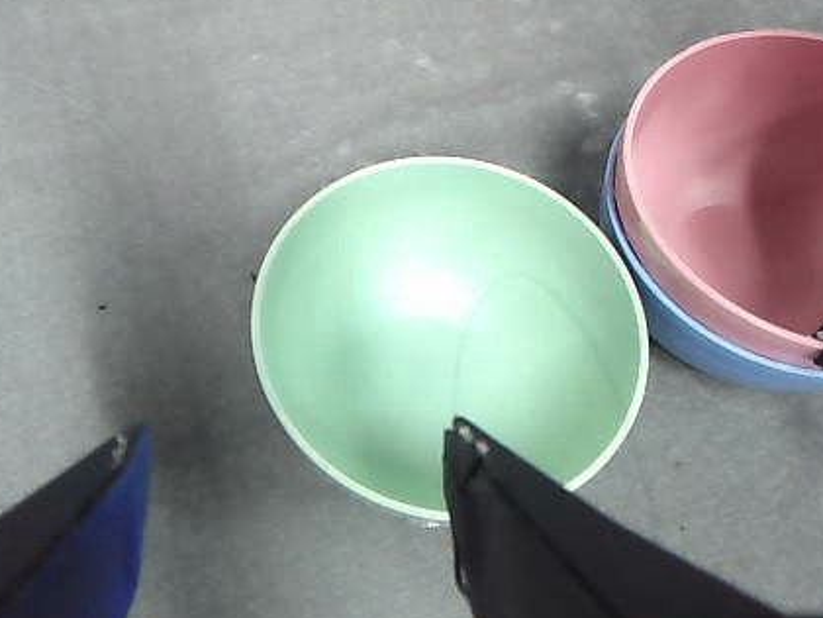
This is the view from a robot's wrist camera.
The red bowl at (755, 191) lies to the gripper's right.
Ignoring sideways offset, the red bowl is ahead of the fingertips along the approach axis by 298 millimetres.
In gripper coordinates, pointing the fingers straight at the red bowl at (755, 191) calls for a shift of 218 millimetres right and 42 millimetres down.
